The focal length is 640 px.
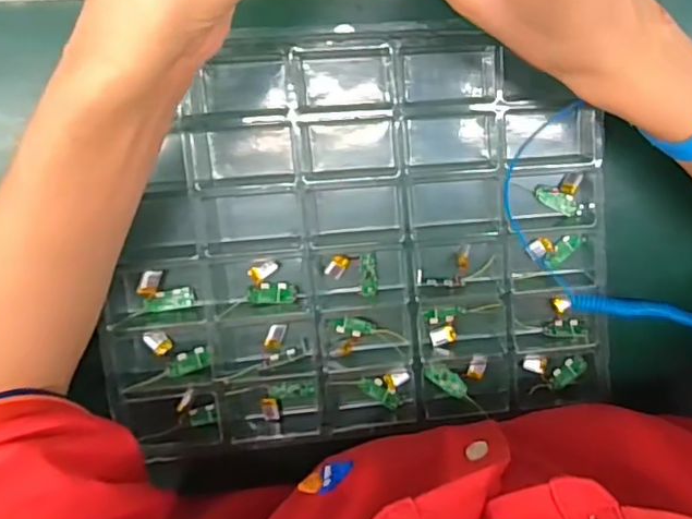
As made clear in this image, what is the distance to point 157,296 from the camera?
0.407 meters

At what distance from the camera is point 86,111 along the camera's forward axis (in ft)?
0.832

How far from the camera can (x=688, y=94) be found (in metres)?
0.261

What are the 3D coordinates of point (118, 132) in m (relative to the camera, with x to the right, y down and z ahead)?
(-0.086, -0.051, 0.270)

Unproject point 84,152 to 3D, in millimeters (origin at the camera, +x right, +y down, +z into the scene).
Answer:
(-97, -43, 270)

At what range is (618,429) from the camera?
0.308m

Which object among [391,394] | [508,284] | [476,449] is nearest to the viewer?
[476,449]

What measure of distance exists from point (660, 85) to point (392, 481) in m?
0.225

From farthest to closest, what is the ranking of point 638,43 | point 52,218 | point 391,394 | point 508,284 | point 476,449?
point 391,394 → point 508,284 → point 476,449 → point 52,218 → point 638,43

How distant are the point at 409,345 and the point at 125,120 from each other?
0.208 metres

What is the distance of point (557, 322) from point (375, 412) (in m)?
0.129

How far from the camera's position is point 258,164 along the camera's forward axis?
39.7cm

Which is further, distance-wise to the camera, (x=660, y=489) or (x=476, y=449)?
(x=476, y=449)

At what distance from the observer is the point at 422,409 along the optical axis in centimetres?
39.8

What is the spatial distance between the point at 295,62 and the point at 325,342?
0.550ft

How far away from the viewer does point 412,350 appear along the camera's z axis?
0.391 m

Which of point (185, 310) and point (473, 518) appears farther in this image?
point (185, 310)

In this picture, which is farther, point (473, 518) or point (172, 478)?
point (172, 478)

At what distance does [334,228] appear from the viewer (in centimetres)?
39.3

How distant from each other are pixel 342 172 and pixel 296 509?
18.1 cm

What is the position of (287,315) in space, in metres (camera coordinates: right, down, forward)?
(-0.032, 0.033, 0.405)

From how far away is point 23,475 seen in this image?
30.4 cm

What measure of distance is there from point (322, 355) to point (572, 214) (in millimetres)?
175
